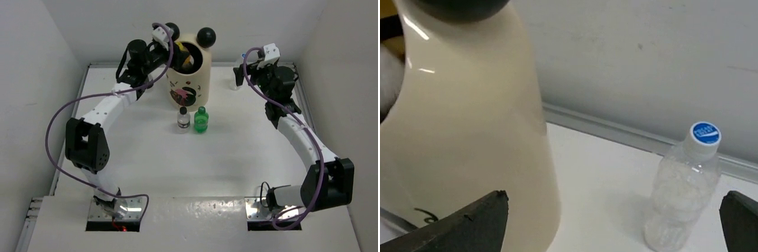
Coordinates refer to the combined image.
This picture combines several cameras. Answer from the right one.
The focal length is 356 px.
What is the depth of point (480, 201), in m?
0.129
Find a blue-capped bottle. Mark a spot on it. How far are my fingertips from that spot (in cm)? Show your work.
Where the fingertips would meet: at (613, 200), depth ≈ 14.9 cm
Blue-capped bottle: at (683, 194), depth ≈ 36.2 cm
Ahead = object depth - fingertip depth = 36.2 - 14.9 = 21.3 cm
Right of the fingertips ≈ 6.7 cm
Down from the fingertips ≈ 2.5 cm
Distance = √(ahead² + right² + down²) = √(21.3² + 6.7² + 2.5²) = 22.5 cm
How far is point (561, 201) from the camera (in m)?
0.511
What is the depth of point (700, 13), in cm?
47.3
